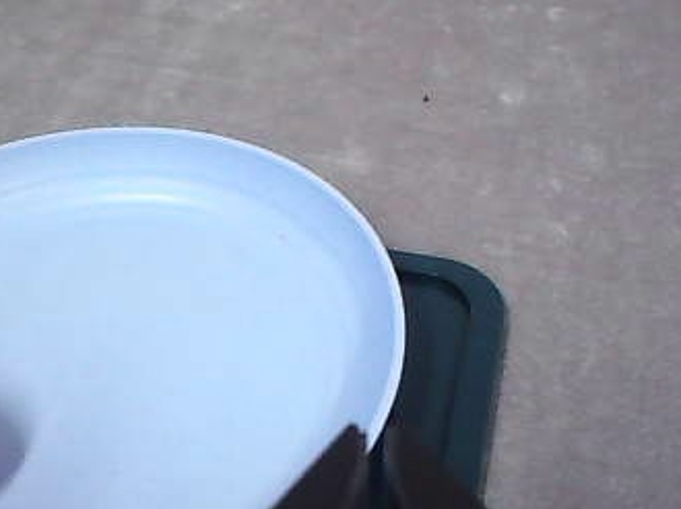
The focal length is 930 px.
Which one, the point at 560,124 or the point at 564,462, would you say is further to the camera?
the point at 560,124

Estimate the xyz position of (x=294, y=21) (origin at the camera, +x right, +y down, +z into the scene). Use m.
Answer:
(-0.024, -0.119, 0.474)

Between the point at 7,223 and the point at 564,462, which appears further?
the point at 7,223

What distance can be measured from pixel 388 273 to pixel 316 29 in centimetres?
21.1

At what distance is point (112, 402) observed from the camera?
29.4 cm

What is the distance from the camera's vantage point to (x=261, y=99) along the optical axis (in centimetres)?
42.4

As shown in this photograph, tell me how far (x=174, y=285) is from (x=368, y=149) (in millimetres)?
117

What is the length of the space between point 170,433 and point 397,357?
7.3cm

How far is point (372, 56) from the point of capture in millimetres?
452

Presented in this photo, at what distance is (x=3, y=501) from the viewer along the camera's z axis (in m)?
0.270

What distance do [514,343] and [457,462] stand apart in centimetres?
5.9

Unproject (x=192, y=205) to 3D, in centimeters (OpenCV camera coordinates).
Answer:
(-5.5, -1.8, 34.8)

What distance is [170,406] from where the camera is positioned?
0.960ft

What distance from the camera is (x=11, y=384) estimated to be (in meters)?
0.299

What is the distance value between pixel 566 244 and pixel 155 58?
21.6cm

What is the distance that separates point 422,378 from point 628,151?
0.162m

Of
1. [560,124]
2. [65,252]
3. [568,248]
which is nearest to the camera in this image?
[65,252]

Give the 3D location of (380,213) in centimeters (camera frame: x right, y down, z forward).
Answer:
(1.6, -1.7, 37.2)

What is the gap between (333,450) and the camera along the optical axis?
11.5 centimetres

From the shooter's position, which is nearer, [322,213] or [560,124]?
[322,213]

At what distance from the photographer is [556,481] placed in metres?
0.286

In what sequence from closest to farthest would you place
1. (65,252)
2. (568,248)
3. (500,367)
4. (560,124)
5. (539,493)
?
(539,493), (500,367), (65,252), (568,248), (560,124)

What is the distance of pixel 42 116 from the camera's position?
41.2 cm
